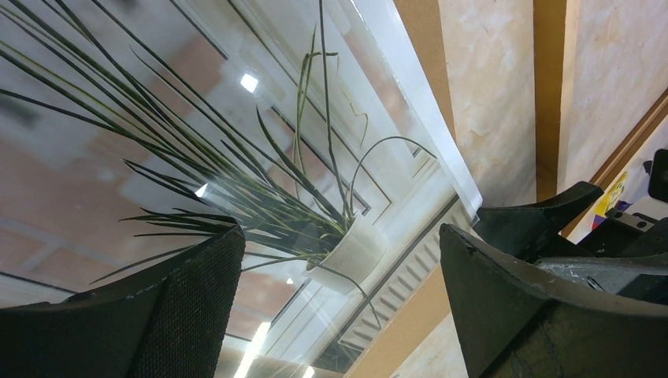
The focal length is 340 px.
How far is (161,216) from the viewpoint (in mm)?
126

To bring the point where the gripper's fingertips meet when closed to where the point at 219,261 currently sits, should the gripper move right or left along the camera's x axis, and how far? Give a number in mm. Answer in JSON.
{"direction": "left", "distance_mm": 43}

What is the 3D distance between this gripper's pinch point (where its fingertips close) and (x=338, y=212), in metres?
0.03

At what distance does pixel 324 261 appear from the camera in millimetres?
191

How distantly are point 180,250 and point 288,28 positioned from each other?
0.10 meters

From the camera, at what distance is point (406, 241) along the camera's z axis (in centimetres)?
23.3

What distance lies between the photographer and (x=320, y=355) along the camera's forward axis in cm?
23.0

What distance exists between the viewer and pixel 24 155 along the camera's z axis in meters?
0.10

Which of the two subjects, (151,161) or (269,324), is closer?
(151,161)

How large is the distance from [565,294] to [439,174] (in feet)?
0.50

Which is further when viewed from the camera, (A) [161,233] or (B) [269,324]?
(B) [269,324]

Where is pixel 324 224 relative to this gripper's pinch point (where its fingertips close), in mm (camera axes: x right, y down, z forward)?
(-8, -1, 30)

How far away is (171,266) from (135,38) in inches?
2.64

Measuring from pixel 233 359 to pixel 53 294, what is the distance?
0.316ft

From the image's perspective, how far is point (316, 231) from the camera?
6.98 inches

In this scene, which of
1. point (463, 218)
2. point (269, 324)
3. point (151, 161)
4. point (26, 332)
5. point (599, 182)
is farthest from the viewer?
point (599, 182)

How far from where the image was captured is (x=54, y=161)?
0.327ft

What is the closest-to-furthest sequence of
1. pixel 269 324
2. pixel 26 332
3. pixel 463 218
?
1. pixel 26 332
2. pixel 269 324
3. pixel 463 218

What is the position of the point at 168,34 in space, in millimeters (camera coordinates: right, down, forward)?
(-52, -47, 103)

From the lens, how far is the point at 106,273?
122 millimetres

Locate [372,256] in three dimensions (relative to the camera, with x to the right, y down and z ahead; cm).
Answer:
(2.1, 4.3, 21.7)

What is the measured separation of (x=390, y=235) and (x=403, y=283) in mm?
56

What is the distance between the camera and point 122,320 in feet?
0.22

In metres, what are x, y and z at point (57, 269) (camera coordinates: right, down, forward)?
(-0.094, 0.027, 0.112)

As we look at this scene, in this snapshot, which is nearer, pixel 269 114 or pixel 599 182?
pixel 269 114

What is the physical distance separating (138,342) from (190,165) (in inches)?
2.67

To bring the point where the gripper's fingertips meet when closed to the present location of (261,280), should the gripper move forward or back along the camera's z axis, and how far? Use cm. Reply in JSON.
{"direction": "forward", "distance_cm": 2.1}
